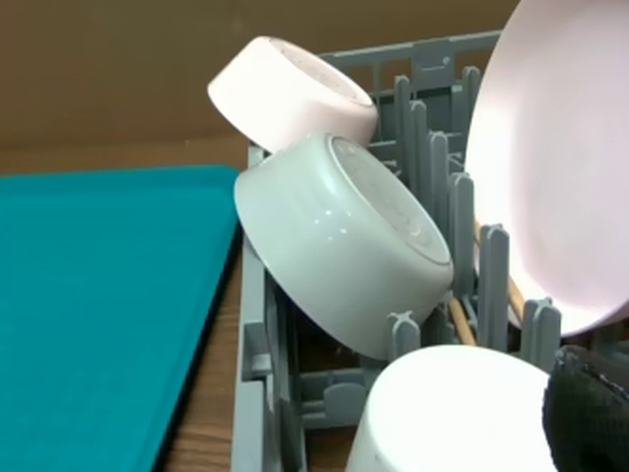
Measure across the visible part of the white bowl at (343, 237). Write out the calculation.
Physical span ≈ 9.9 cm
Opposite edges: (266, 161), (423, 318)
Span in pixels = √((423 - 266)² + (318 - 161)²) = 222 px
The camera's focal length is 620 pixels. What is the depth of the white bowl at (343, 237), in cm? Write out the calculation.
Depth = focal length × physical span / span in pixels = 620 × 9.9 / 222 = 27.6 cm
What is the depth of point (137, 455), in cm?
30.4
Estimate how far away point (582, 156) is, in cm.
29.6
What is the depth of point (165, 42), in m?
0.633
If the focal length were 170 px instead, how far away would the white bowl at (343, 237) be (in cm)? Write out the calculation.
Depth = focal length × physical span / span in pixels = 170 × 9.9 / 222 = 7.6 cm
